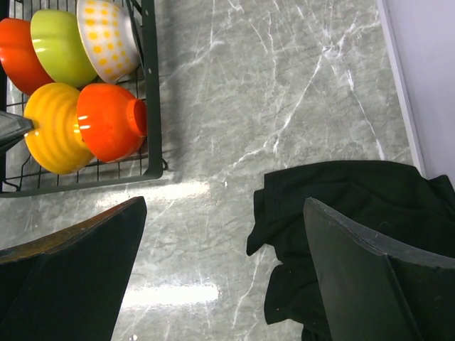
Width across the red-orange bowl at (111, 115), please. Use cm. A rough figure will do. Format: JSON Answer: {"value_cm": 8}
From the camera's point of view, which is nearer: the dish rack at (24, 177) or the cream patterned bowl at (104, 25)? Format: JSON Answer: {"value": "cream patterned bowl"}
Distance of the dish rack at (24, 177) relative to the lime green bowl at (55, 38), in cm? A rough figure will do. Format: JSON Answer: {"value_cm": 24}
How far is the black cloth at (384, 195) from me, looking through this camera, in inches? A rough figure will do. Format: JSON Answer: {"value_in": 14}
